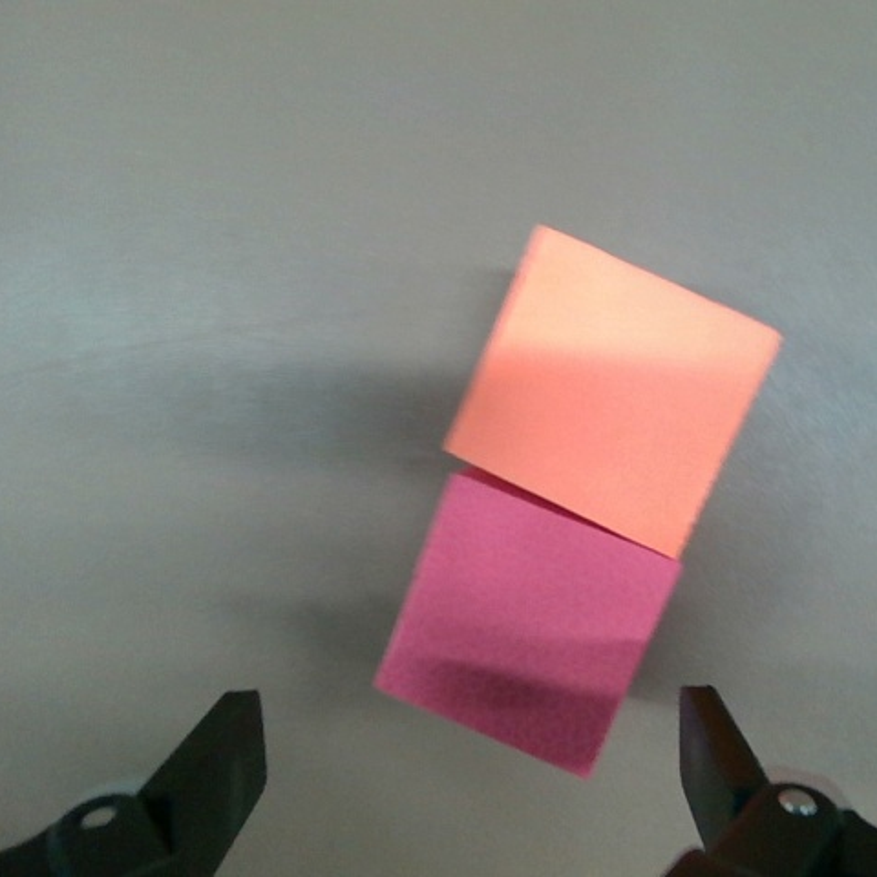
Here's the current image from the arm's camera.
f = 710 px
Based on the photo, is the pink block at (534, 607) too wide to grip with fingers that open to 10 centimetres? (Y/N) N
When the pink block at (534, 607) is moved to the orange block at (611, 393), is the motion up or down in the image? up
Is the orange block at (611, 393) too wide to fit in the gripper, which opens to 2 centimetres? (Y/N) Y
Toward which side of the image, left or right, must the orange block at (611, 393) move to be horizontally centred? left
